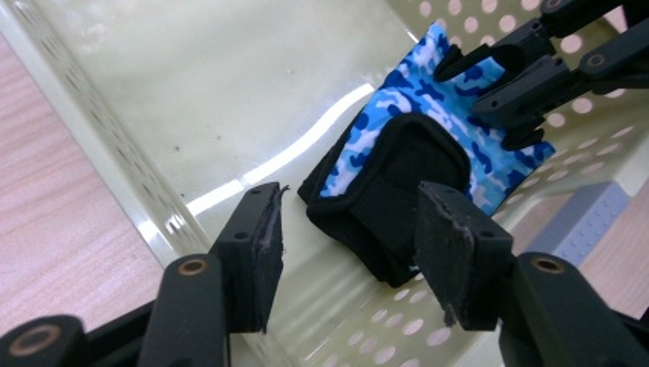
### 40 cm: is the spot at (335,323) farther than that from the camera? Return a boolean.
False

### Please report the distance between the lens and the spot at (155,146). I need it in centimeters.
17.6 cm.

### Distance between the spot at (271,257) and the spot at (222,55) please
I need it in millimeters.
157 mm.

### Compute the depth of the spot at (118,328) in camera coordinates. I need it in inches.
2.4 in.

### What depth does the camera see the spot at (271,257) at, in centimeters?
8.5 cm.

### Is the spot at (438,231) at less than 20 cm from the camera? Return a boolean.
True

